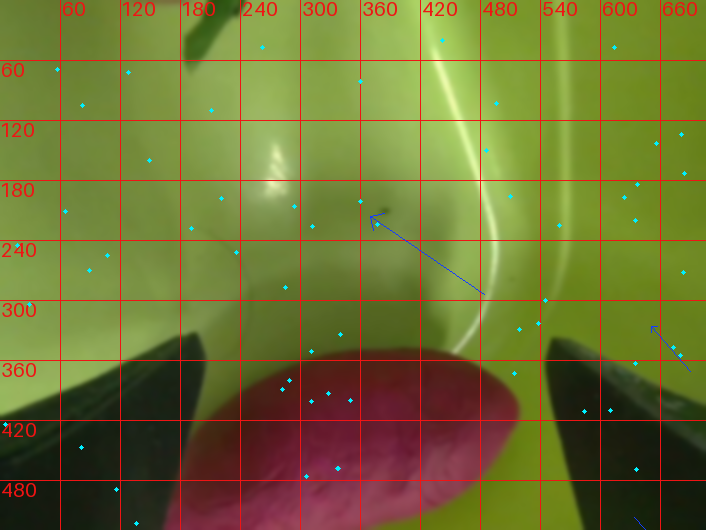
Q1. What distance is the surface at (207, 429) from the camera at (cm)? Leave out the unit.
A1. 15.6

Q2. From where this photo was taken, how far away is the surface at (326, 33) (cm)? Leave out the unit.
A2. 15.1

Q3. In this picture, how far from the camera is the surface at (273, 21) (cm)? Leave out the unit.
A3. 14.7

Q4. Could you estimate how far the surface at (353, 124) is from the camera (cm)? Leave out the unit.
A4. 16.1

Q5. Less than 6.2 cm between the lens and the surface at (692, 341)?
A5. no

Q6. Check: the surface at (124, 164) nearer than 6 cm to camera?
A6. no

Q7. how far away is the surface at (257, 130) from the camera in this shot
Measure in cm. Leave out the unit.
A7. 15.4

